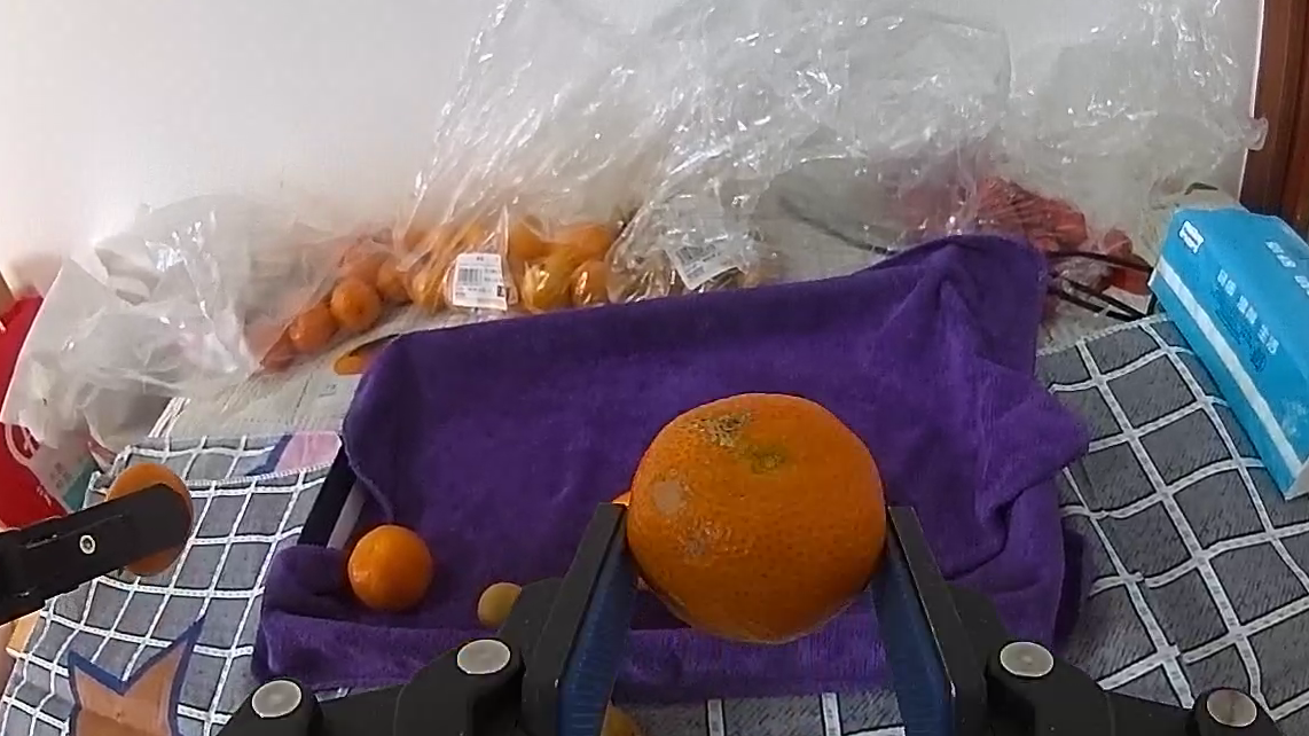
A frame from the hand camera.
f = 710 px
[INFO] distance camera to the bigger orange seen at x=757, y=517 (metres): 0.10
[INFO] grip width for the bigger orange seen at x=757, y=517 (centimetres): 4
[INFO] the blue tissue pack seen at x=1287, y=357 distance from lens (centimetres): 25
